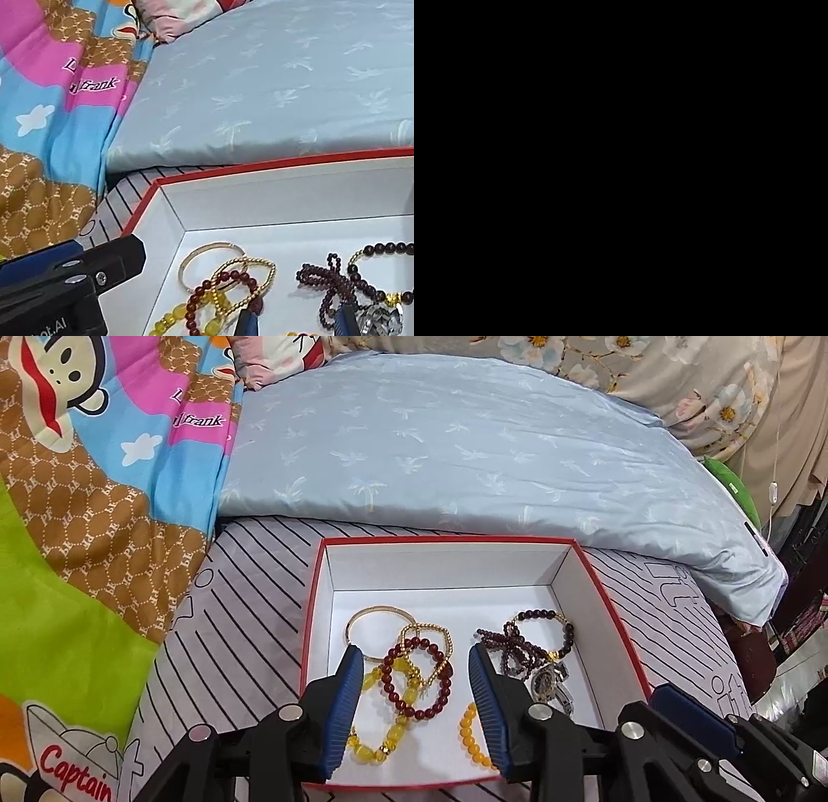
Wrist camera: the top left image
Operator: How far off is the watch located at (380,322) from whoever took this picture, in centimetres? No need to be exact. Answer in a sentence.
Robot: The range from the camera to the watch located at (380,322) is 21 cm.
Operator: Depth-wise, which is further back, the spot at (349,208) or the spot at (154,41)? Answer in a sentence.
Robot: When the spot at (349,208) and the spot at (154,41) are compared by camera distance, the farther is the spot at (154,41).
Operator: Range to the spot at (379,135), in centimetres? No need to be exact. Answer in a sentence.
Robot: The camera sees the spot at (379,135) at a depth of 32 cm.
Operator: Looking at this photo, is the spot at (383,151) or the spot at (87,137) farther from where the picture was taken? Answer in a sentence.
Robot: Comparing how far the spot at (383,151) and the spot at (87,137) are from the camera, the farther is the spot at (87,137).
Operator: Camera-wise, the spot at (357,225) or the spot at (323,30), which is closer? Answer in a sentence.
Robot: Of the two, the spot at (357,225) and the spot at (323,30), the one nearest the camera is the spot at (357,225).
